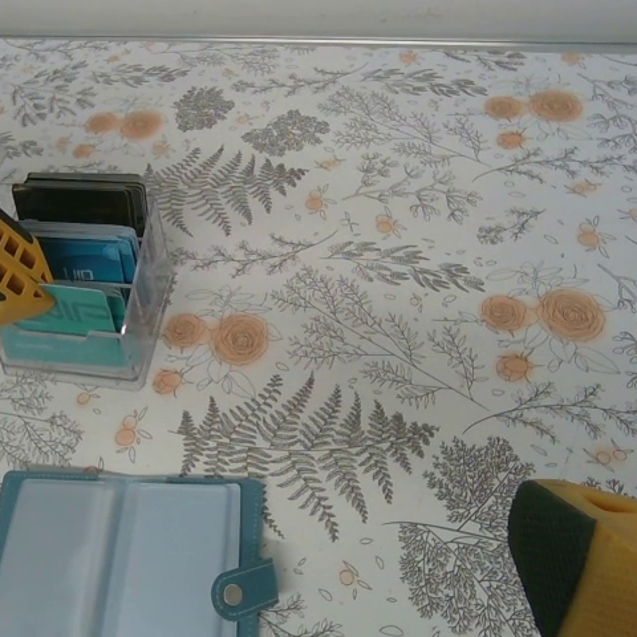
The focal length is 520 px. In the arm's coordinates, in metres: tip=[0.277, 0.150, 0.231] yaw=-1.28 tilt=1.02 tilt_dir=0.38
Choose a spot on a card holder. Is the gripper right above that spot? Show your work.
Card holder: pixel (128, 559)
Going straight down, the gripper lands at: (311, 593)
Gap right in the picture ~ -0.101 m
Gap up in the picture ~ 0.019 m
Picture right, in the arm's axes = (cos(yaw), sin(yaw)) = (cos(-1.28), sin(-1.28)) = (0.287, -0.958)
Picture up, in the arm's axes = (-sin(yaw), cos(yaw)) = (0.958, 0.287)
Move = gap right * picture right + gap up * picture up = -0.101 * (0.287, -0.958) + 0.019 * (0.958, 0.287) = (-0.011, 0.102) m
New position = tip + move = (0.277, 0.150) + (-0.011, 0.102) = (0.266, 0.252) m
Length of the move = sqrt((-0.011)**2 + 0.102**2) = 0.103 m
Lined up (within 0.02 m)? 0.103 >= 0.02, so no
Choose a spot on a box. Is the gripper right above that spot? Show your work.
Box: pixel (146, 293)
Going straight down, the gripper lands at: (311, 593)
Gap right in the picture ~ -0.095 m
Gap up in the picture ~ 0.177 m
Picture right, in the arm's axes = (cos(yaw), sin(yaw)) = (cos(-1.28), sin(-1.28)) = (0.287, -0.958)
Picture up, in the arm's axes = (-sin(yaw), cos(yaw)) = (0.958, 0.287)
Move = gap right * picture right + gap up * picture up = -0.095 * (0.287, -0.958) + 0.177 * (0.958, 0.287) = (0.142, 0.142) m
New position = tip + move = (0.277, 0.150) + (0.142, 0.142) = (0.419, 0.292) m
Length of the move = sqrt(0.142**2 + 0.142**2) = 0.201 m
Lined up (within 0.02 m)? 0.201 >= 0.02, so no
